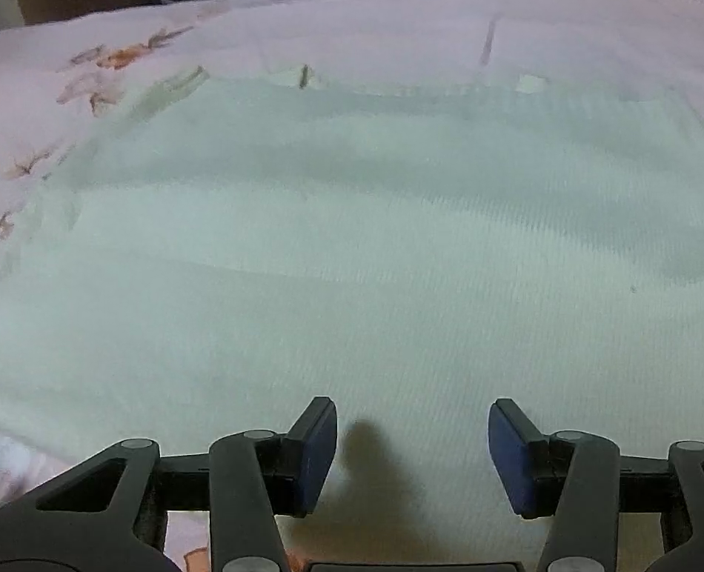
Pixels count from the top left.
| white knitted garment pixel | x=384, y=270 |
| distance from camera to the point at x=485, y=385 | 17.7 cm. |
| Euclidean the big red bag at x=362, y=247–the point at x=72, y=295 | No big red bag in view. |
